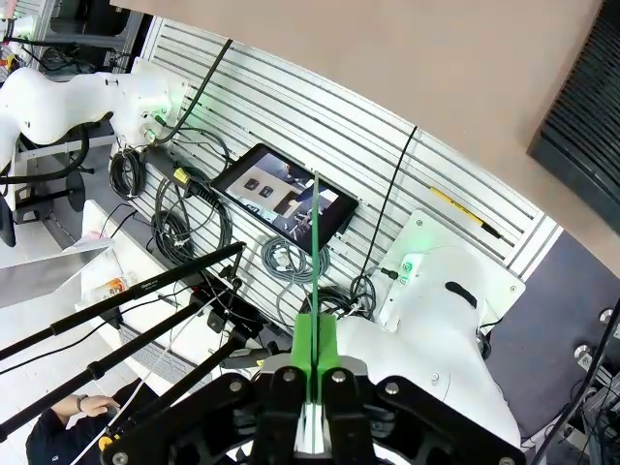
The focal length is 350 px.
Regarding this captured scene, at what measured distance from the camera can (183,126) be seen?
2.477 feet

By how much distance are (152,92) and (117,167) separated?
0.289 m

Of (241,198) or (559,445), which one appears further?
(559,445)

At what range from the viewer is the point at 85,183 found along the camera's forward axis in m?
2.290

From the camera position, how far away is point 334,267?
699mm

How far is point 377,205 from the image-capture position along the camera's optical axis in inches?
24.59

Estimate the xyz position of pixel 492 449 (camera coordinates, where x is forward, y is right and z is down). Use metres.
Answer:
(0.071, 0.049, 0.055)

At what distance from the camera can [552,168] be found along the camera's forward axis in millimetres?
327

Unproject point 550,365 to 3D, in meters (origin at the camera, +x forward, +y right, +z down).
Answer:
(1.228, 1.092, 0.557)

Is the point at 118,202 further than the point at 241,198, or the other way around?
the point at 118,202

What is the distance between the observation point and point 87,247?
75.9 centimetres

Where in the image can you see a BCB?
(316, 223)

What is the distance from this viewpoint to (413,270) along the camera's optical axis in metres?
0.571

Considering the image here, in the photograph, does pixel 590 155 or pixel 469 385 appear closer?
pixel 469 385

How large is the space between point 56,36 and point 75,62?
52.9cm

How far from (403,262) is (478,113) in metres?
0.302

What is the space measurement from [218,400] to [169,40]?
2.949 feet

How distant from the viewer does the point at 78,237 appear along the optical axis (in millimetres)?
2529
